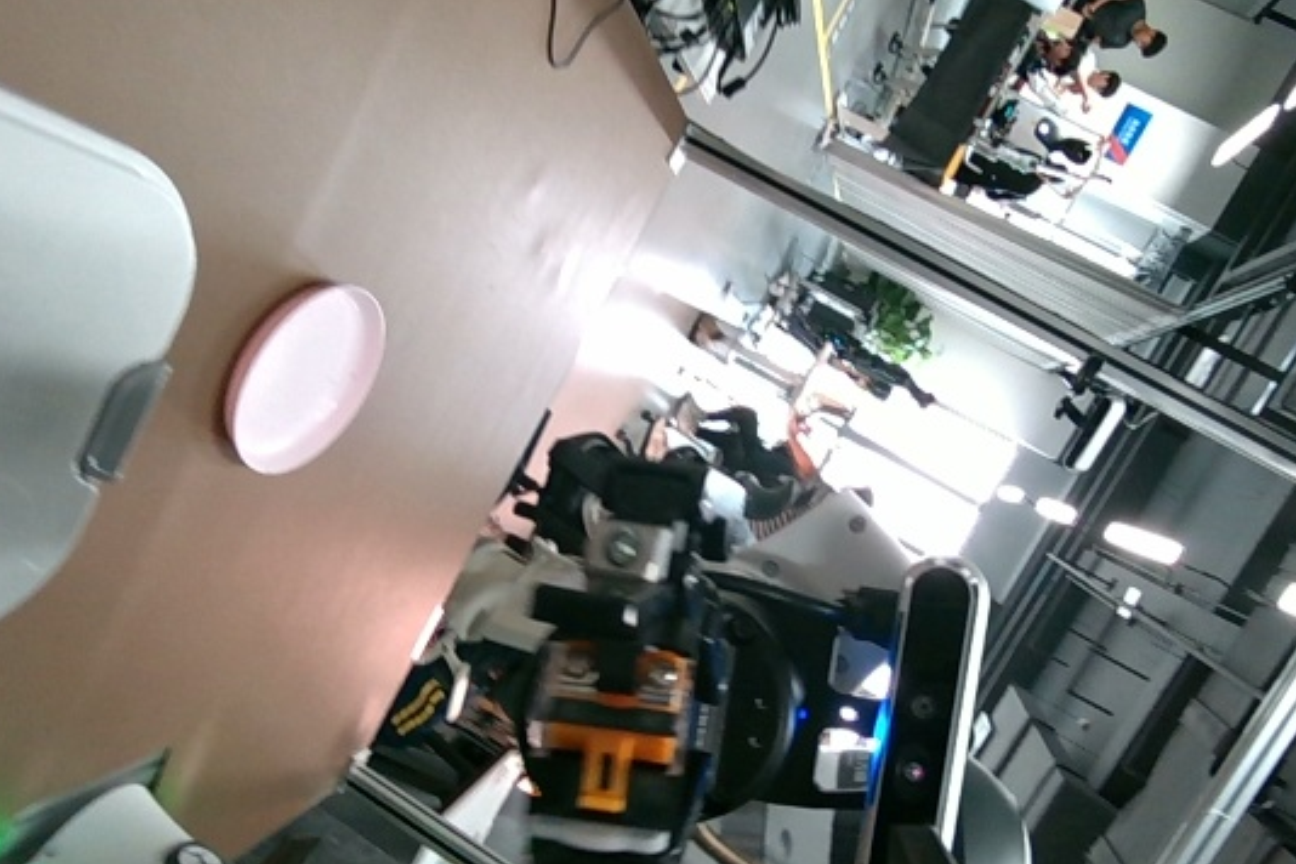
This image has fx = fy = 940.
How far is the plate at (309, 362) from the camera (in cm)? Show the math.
Real span ≈ 18.8 cm
Edges: (233, 445), (378, 301)
Span in pixels = √((378 - 233)² + (445 - 301)²) = 204 px
Distance = focal length × real span / span in pixels = 940 × 18.8 / 204 = 86.6 cm
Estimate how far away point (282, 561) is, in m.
1.01
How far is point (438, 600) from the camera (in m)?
1.57
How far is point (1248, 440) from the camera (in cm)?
132.7
